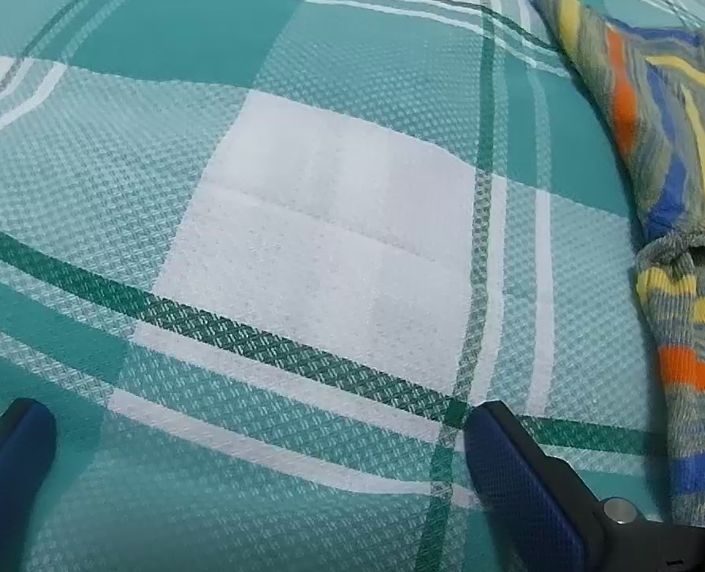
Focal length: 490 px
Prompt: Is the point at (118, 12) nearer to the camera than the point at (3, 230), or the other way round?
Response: The point at (3, 230)

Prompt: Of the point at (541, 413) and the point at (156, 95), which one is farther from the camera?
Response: The point at (156, 95)

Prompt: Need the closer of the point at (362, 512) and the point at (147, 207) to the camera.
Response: The point at (362, 512)

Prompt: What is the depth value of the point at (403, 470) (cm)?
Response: Roughly 8.7 cm

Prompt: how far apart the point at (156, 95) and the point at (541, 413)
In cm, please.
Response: Roughly 13.4 cm

